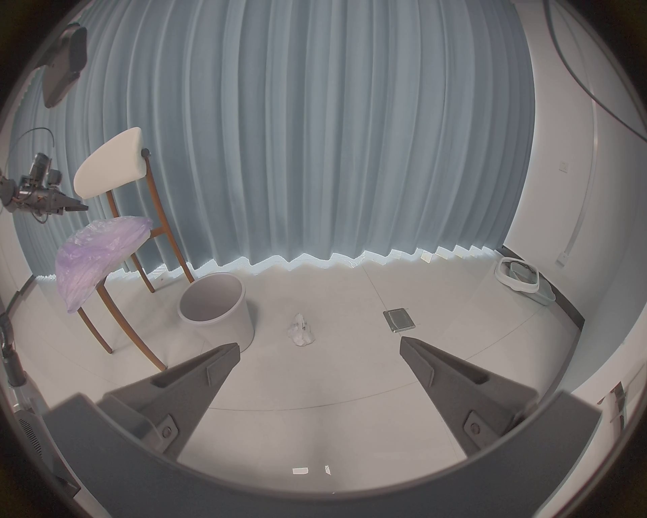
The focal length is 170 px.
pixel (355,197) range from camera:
876 millimetres
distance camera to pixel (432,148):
747 millimetres
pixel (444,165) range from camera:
789 millimetres
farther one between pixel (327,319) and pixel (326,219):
pixel (326,219)
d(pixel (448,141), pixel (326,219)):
826 millimetres
